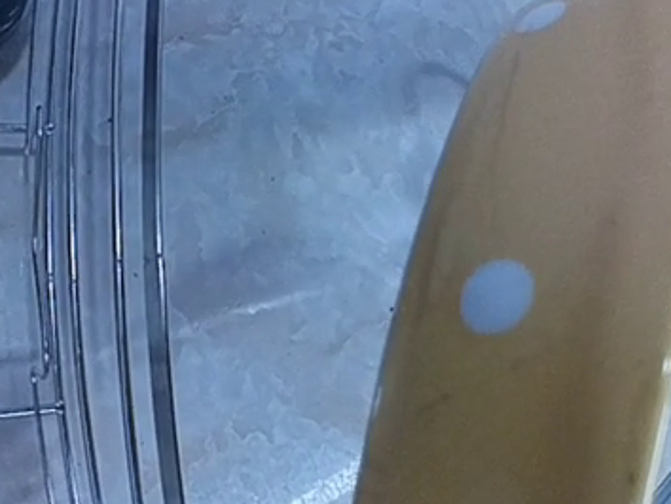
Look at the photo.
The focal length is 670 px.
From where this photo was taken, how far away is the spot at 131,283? Approximately 28.8 centimeters
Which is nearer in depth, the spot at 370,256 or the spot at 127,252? The spot at 127,252
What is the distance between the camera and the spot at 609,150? Approximately 5.7 centimeters
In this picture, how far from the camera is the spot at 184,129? Approximately 31.0 centimeters
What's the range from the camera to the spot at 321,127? Approximately 35.5 centimeters
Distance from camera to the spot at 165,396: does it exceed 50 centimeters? No
